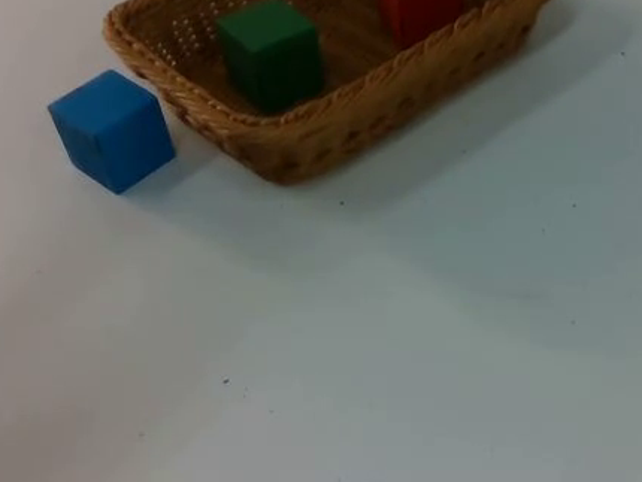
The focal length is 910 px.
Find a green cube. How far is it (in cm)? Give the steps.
Position in the image: (270, 41)
Opposite edges: (227, 68), (318, 44)
Span in pixels = √((318 − 227)² + (68 − 44)²) = 94 px
Real span ≈ 6.6 cm
Depth = focal length × real span / span in pixels = 910 × 6.6 / 94 = 63.9 cm
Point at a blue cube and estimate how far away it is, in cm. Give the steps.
Position in the image: (111, 123)
Opposite edges: (87, 84), (142, 178)
Span in pixels = √((142 − 87)² + (178 − 84)²) = 109 px
Real span ≈ 6.7 cm
Depth = focal length × real span / span in pixels = 910 × 6.7 / 109 = 55.9 cm
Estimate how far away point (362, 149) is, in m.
0.606
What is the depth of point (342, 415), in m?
0.469
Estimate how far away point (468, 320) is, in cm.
50.7
